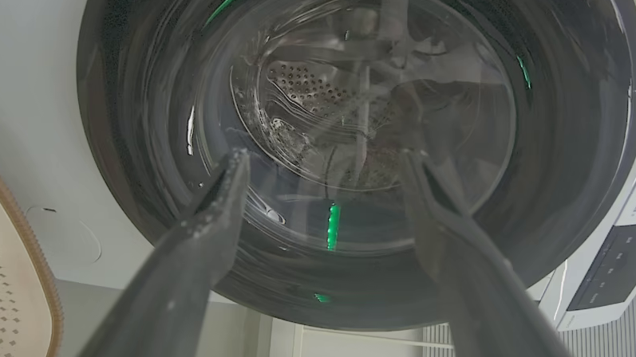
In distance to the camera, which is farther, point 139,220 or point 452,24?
point 139,220

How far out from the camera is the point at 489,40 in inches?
11.75

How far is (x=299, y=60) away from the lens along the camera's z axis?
0.396 metres

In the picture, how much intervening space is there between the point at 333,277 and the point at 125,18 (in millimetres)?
341

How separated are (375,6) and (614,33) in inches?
7.11

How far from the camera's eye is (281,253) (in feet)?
1.532

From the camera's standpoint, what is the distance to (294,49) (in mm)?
385

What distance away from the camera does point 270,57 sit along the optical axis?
389 millimetres

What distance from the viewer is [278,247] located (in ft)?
1.532

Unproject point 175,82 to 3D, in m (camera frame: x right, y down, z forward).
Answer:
(-0.131, -0.089, 0.357)

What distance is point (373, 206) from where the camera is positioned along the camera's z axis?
0.475 meters

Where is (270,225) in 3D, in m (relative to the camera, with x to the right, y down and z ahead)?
(-0.056, 0.053, 0.470)

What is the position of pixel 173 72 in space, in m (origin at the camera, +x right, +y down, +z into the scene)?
(-0.130, -0.096, 0.349)

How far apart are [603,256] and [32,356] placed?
670 mm

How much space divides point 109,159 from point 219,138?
10.8 cm

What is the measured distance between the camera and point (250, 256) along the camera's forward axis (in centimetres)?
46.1

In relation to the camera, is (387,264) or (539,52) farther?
(387,264)

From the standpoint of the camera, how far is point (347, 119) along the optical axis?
43.2 centimetres

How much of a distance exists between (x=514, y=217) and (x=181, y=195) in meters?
0.334

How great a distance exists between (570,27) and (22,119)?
55.5cm

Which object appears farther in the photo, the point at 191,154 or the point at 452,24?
the point at 191,154
